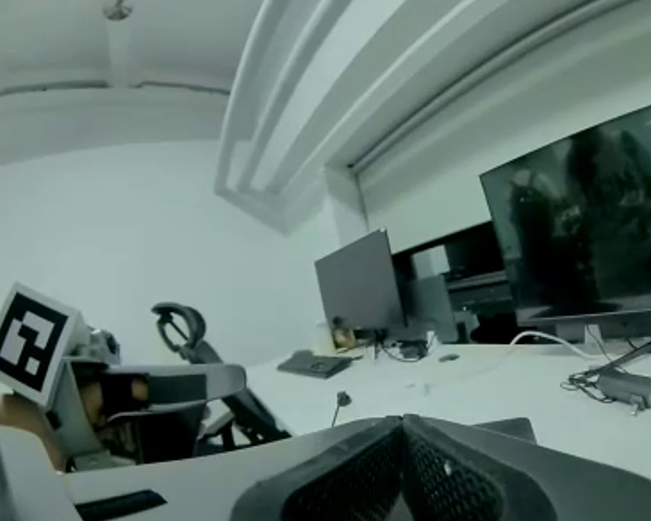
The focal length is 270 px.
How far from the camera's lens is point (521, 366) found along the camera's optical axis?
1.573ft

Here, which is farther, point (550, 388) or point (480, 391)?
point (480, 391)

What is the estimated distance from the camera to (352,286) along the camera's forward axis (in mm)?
1127

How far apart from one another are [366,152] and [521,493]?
1608mm

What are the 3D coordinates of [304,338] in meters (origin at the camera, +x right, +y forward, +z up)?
(-0.180, 2.083, -0.601)

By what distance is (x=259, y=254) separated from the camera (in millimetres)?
2120

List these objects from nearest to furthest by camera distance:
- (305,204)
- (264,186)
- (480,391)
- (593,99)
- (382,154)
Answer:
(480,391)
(593,99)
(382,154)
(305,204)
(264,186)

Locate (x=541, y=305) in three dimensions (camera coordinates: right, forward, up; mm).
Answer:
(440, 432, -89)

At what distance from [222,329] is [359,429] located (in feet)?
6.52

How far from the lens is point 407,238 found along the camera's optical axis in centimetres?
133.6

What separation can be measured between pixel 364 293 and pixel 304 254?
101.5 centimetres

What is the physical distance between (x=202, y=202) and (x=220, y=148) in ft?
1.91

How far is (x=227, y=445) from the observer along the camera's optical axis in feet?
3.00

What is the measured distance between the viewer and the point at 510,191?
463mm

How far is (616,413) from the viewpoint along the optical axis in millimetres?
205

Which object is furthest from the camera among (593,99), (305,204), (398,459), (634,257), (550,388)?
(305,204)

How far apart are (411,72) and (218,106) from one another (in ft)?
6.53

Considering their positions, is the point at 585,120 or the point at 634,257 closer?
the point at 634,257

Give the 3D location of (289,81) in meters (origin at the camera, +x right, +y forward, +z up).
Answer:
(-0.196, 1.163, 0.819)

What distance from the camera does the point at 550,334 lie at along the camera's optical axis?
0.51m

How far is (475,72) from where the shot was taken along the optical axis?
32.69 inches

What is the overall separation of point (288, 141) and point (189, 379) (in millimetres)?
1785

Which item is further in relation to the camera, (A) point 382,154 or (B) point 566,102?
(A) point 382,154
